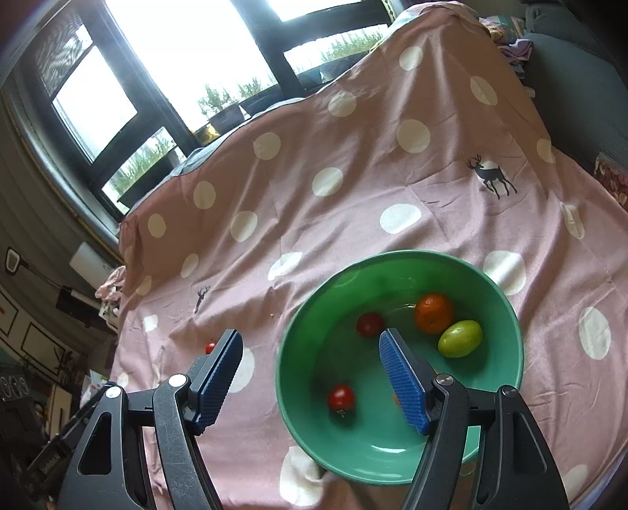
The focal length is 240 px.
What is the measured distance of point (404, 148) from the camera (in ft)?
1.31

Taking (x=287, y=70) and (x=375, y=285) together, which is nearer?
(x=375, y=285)

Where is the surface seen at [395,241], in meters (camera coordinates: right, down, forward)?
(0.113, -0.039, 0.322)

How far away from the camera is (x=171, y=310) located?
1.572ft

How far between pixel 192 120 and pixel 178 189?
0.75m

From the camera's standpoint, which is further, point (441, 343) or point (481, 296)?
point (441, 343)

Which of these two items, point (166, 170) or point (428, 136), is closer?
point (428, 136)

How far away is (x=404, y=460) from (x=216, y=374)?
0.591ft

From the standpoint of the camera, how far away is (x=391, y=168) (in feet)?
1.36

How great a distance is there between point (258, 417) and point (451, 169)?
0.49 metres

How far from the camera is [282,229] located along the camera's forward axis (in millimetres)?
453

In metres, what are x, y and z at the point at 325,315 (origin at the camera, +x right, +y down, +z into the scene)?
(0.013, 0.049, 0.251)

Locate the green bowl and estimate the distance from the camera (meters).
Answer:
(506, 306), 0.142 meters

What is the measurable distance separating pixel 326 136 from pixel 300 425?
511mm

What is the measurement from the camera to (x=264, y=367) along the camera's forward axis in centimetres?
29.3

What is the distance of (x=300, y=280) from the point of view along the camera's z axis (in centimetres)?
32.8

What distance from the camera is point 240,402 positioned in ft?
0.91

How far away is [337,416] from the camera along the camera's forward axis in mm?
211
